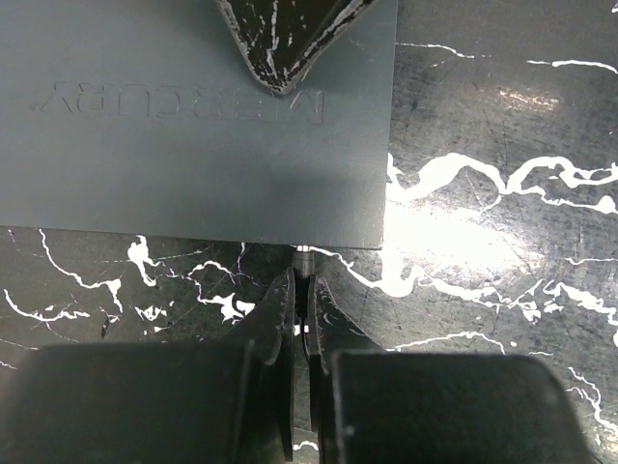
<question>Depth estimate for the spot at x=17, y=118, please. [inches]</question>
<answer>5.4</answer>
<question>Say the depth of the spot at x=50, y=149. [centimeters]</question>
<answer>13.8</answer>
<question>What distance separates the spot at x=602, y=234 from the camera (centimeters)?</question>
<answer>15.5</answer>
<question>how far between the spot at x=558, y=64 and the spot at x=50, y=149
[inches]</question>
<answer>8.0</answer>
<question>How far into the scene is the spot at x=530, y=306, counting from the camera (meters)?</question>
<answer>0.157</answer>
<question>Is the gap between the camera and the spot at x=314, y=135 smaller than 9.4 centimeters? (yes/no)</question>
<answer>No</answer>
